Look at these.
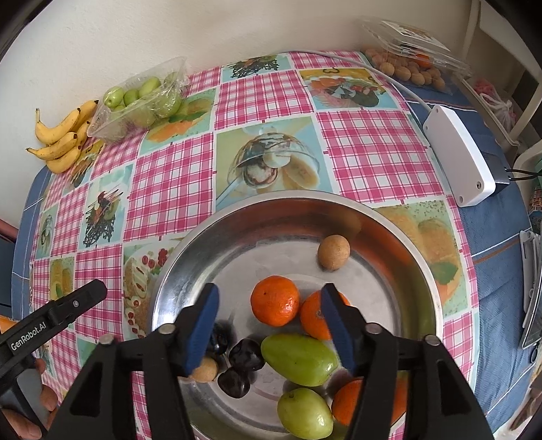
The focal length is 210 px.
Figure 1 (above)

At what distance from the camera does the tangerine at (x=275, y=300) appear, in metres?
approx. 0.136 metres

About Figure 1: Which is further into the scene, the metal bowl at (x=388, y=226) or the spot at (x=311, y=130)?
the spot at (x=311, y=130)

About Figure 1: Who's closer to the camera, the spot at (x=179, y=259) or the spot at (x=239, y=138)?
the spot at (x=179, y=259)

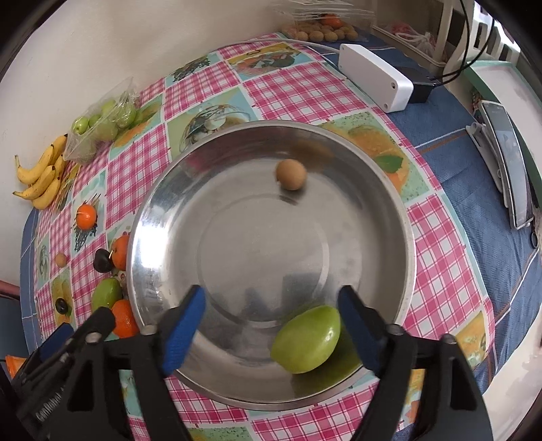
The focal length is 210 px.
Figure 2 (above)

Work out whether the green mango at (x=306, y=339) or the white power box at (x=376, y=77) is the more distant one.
the white power box

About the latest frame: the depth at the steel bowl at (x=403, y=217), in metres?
approx. 0.124 metres

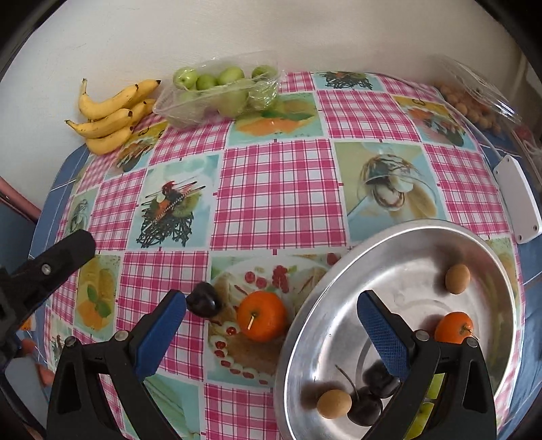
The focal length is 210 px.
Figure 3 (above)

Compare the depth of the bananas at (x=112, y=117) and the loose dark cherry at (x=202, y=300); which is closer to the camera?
the loose dark cherry

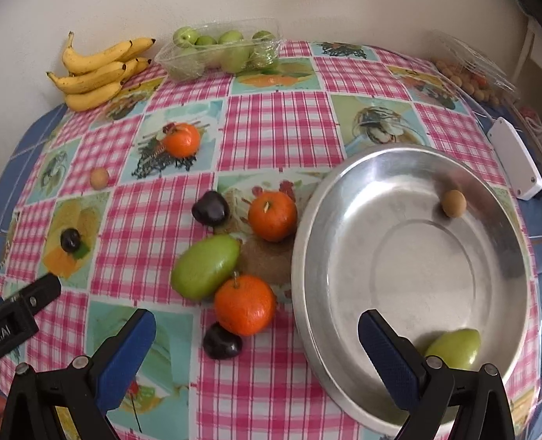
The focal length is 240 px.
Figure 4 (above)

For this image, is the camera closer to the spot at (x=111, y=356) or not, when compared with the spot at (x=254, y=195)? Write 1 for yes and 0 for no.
1

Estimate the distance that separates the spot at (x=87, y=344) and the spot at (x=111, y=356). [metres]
approx. 0.163 metres

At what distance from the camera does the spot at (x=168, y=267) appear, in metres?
approx. 0.183 metres

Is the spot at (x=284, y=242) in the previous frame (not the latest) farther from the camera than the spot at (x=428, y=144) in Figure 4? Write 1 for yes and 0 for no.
0

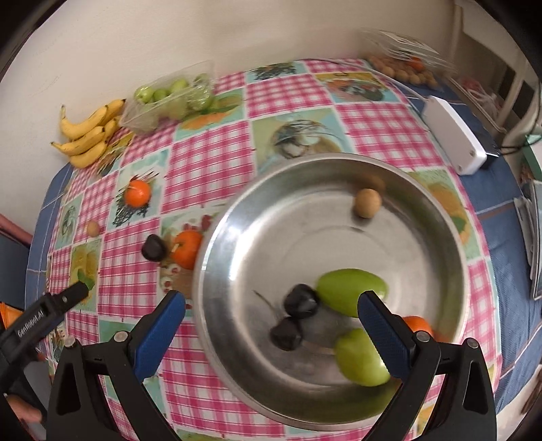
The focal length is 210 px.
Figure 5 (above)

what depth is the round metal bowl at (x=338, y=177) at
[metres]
approx. 0.185 metres

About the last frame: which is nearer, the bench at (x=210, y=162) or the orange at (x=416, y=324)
the orange

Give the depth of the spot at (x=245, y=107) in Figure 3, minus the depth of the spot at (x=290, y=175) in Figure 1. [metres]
0.031 metres

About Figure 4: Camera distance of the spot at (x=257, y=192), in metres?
approx. 0.208 metres

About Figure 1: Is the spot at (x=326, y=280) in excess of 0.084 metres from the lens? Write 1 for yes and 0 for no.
1

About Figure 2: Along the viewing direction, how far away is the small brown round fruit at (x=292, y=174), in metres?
approx. 0.165 metres

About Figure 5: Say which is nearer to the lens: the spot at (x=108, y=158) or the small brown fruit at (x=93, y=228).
the small brown fruit at (x=93, y=228)

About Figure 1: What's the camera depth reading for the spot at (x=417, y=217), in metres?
approx. 0.169 metres

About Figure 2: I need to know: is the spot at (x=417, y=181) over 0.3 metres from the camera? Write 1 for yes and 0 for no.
0

